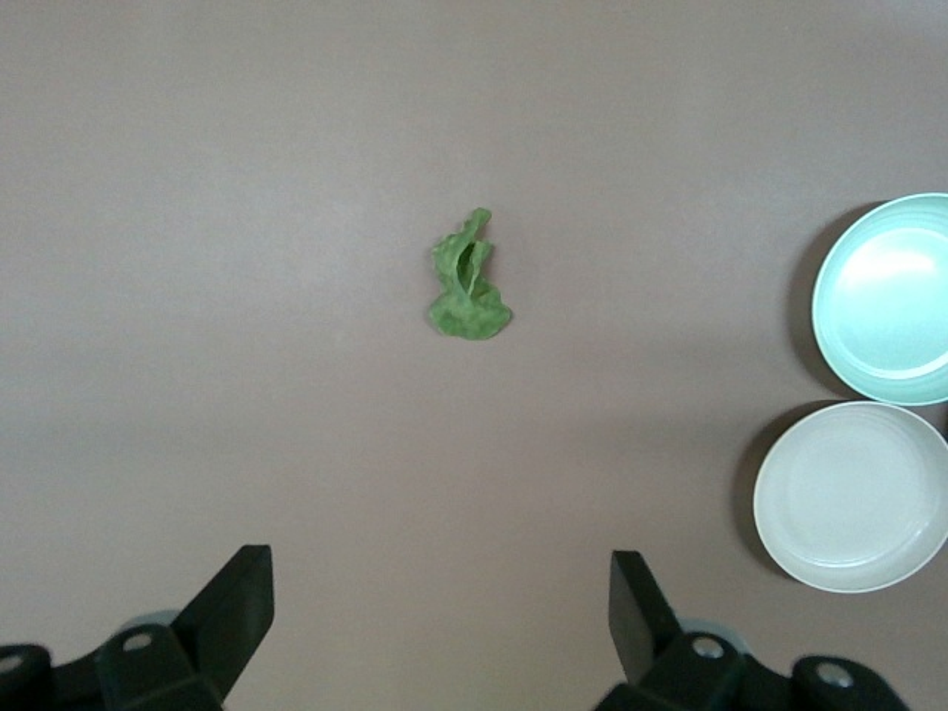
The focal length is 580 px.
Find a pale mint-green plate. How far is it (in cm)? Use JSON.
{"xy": [880, 295], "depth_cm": 55.0}
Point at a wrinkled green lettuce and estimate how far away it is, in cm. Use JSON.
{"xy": [468, 311], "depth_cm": 54.0}
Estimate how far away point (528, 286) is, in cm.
57.0
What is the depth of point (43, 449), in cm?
61.2
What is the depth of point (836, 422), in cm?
56.6
